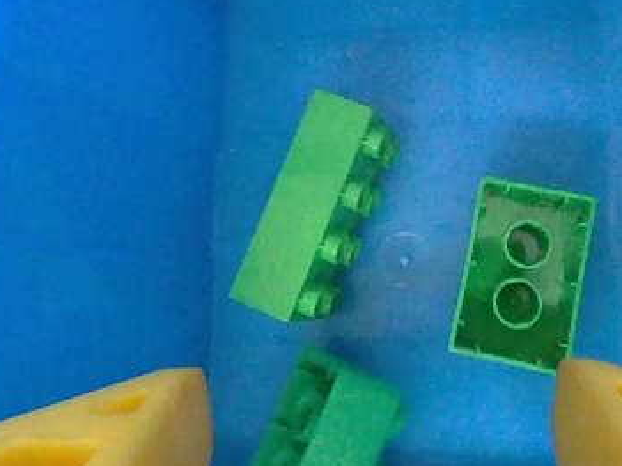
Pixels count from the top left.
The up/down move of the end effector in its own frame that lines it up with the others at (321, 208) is 1.1in down.
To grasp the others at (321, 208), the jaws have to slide left.
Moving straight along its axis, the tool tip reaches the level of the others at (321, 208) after 3.8in.
